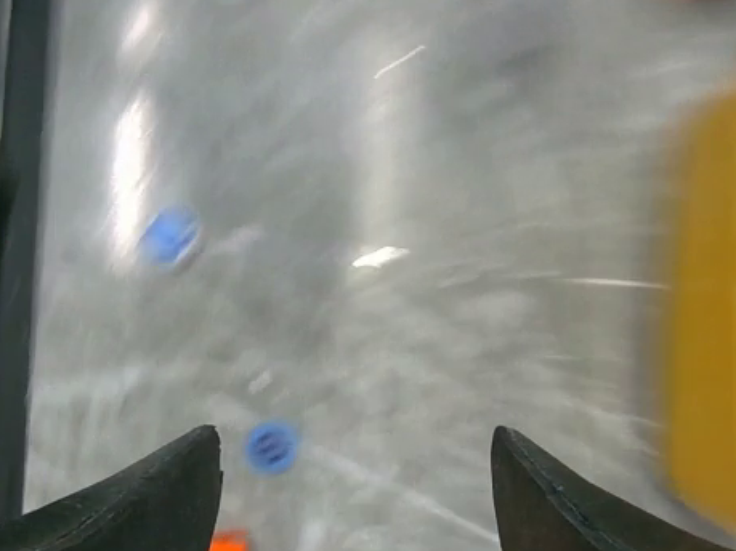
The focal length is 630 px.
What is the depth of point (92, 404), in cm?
37.5
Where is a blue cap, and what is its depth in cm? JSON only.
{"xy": [273, 441], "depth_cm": 39.2}
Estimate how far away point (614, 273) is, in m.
0.42
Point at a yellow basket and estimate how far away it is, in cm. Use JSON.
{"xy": [733, 404], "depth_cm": 34.0}
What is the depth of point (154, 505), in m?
0.11
